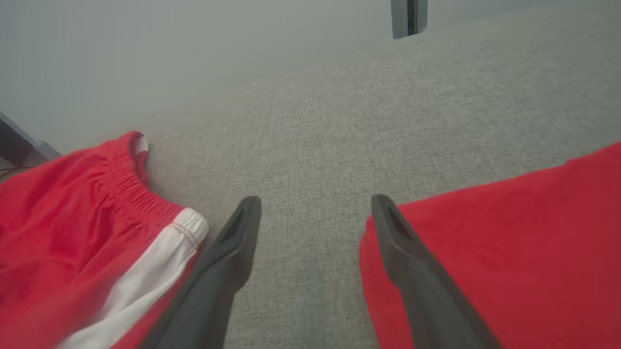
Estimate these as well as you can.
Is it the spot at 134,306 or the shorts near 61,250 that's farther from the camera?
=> The shorts near 61,250.
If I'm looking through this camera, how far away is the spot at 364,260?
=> 13.0 cm.
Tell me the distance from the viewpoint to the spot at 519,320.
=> 9.1 cm.
